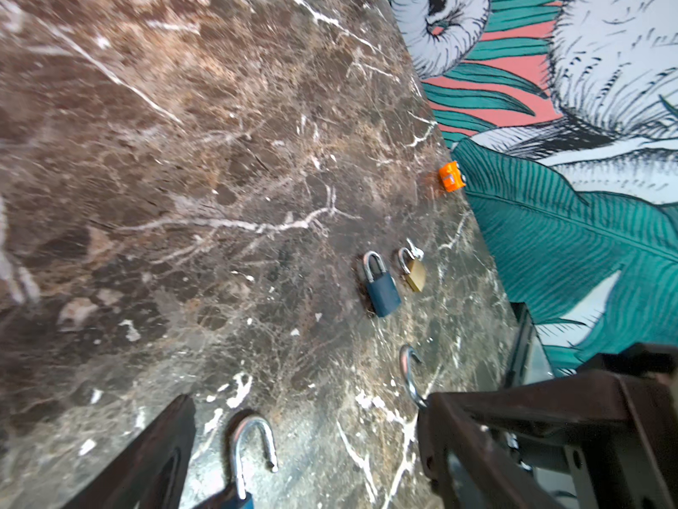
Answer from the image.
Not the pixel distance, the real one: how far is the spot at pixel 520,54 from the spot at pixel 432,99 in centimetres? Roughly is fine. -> Around 16 centimetres
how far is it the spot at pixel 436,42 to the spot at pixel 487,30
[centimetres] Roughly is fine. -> Around 9 centimetres
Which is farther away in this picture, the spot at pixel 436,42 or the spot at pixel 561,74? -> The spot at pixel 436,42
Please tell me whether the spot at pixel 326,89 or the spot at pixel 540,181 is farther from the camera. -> The spot at pixel 540,181
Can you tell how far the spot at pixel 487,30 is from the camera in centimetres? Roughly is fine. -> Around 56 centimetres
